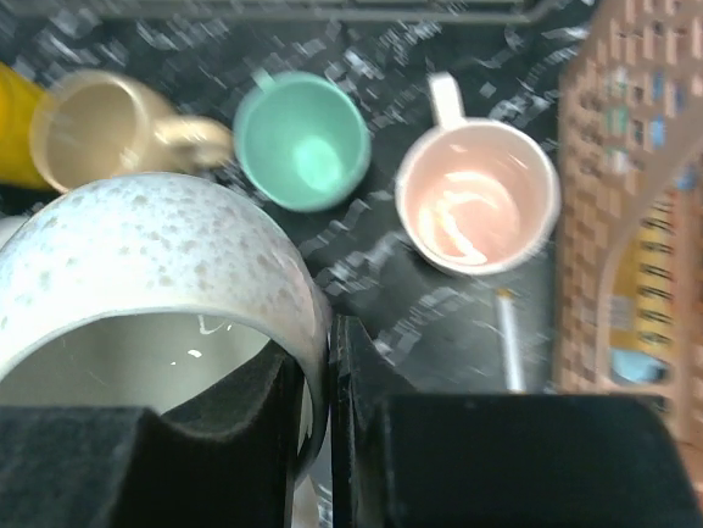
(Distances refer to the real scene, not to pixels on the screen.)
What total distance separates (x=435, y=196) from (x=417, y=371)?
13.2 cm

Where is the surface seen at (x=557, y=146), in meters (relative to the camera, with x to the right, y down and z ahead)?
(0.149, -0.085, 0.349)

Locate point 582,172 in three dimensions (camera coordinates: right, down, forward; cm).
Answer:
(14.3, -5.7, 29.7)

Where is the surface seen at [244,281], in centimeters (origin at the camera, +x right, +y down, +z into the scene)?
(-2.4, 0.4, 10.9)

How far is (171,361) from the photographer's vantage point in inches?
7.17

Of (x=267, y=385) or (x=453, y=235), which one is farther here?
(x=453, y=235)

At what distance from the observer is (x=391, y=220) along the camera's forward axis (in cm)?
36.8

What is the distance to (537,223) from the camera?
0.270 metres

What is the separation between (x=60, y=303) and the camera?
0.095 m

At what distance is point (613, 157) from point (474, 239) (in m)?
0.090

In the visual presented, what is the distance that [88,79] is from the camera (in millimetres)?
325

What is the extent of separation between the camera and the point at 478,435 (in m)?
0.032

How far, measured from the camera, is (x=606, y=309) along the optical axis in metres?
0.255

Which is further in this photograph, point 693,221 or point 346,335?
point 693,221

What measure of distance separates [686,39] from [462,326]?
0.223 meters

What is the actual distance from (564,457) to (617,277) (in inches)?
11.39

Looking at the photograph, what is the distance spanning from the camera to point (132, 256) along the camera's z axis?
10.2 cm

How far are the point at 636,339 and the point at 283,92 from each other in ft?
0.888

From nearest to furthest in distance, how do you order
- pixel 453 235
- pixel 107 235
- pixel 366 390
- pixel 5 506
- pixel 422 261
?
pixel 5 506 → pixel 366 390 → pixel 107 235 → pixel 453 235 → pixel 422 261

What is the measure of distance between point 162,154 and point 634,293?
0.309 meters

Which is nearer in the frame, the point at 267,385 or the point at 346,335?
the point at 267,385

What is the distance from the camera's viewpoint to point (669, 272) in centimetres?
26.3

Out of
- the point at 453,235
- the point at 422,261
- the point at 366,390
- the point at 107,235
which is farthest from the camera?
the point at 422,261
